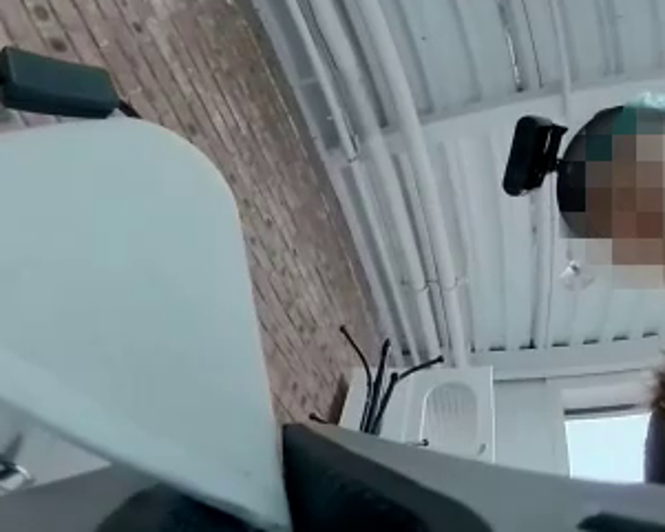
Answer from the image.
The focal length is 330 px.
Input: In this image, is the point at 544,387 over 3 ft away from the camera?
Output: yes
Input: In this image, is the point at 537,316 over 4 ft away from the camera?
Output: yes
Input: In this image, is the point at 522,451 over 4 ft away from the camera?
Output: yes
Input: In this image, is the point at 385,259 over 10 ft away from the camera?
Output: no
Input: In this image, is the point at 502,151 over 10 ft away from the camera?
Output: no
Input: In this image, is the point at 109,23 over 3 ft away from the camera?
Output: no
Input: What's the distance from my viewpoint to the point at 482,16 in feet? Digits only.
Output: 4.2
